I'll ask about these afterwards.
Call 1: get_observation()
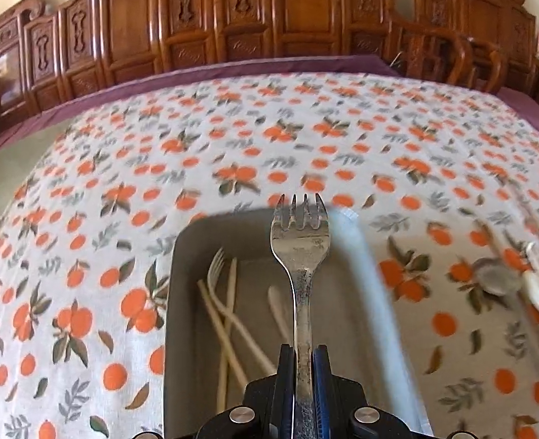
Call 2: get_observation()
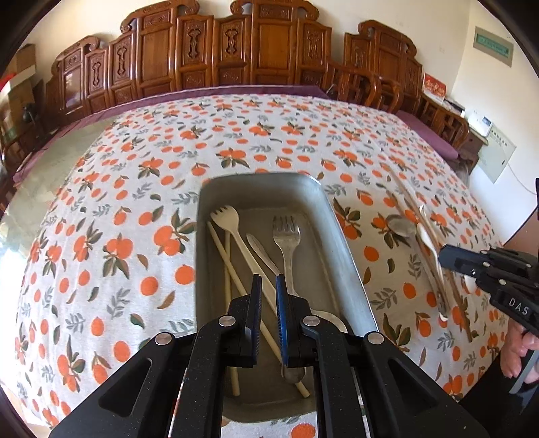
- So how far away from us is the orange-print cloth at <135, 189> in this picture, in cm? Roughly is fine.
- 26 cm
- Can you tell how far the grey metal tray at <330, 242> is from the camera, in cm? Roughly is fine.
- 19 cm
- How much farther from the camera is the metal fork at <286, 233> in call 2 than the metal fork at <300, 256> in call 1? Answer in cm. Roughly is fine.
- 7 cm
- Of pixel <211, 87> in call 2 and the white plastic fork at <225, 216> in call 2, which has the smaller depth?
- the white plastic fork at <225, 216> in call 2
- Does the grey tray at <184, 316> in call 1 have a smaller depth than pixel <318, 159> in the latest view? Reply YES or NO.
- YES
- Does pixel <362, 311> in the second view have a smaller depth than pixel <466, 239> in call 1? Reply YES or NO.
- YES
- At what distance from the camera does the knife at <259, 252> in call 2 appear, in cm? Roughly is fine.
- 21 cm
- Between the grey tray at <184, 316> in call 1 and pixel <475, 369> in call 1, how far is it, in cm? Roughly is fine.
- 20 cm
